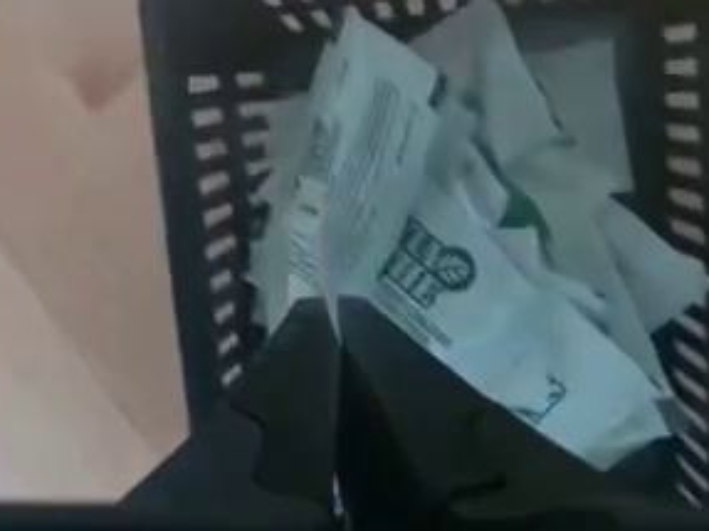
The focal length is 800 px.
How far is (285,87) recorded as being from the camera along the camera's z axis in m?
0.193

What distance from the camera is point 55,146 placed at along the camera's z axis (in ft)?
0.688

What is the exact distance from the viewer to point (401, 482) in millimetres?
72

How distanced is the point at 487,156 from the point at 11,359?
0.490 ft

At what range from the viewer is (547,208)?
16.9cm

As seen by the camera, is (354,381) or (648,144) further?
(648,144)

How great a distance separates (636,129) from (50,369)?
0.167m

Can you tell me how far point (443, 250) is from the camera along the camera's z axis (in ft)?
0.518

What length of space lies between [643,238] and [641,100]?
0.114 feet

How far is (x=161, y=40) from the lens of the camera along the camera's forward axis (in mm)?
145

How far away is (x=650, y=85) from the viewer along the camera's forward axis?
0.184 meters

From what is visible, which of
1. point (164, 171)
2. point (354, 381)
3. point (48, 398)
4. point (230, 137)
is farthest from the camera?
point (48, 398)

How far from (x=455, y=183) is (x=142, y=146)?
9.2 cm

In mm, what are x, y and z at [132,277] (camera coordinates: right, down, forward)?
(-61, 3, 216)

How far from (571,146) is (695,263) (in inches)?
1.45

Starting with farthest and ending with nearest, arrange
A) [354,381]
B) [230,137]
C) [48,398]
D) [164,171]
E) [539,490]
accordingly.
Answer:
[48,398] → [230,137] → [164,171] → [354,381] → [539,490]

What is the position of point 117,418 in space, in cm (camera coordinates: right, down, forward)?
(-6.8, 4.4, 22.7)

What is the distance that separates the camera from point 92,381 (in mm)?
225

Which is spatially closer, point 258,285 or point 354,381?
point 354,381

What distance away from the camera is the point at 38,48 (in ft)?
0.668

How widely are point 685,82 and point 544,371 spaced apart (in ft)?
0.218

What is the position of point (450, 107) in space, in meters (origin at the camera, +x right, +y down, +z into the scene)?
(0.018, -0.031, 0.157)
